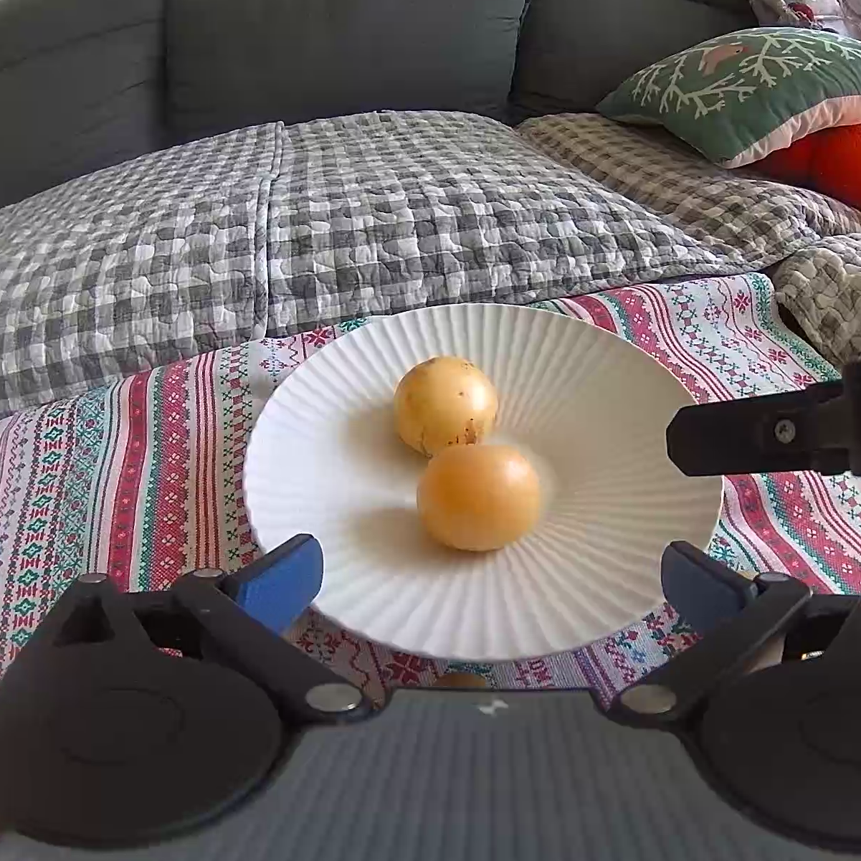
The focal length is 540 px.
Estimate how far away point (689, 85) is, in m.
0.51
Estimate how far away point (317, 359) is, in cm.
26.9
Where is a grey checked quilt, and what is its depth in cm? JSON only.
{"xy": [255, 231], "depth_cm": 34.4}
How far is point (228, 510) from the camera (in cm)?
23.6
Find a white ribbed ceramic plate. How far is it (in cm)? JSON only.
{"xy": [589, 406], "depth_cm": 27.8}
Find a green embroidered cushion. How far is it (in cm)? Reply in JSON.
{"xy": [741, 95], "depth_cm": 44.7}
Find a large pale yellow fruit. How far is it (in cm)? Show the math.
Pixel: (442, 403)
Edges: (395, 418), (494, 388)
Size in pixels = √((494 - 395)² + (418 - 388)²) = 103 px
Real size ≈ 4.9 cm
Depth = focal length · real size / size in pixels = 540 · 4.9 / 103 = 25.7 cm
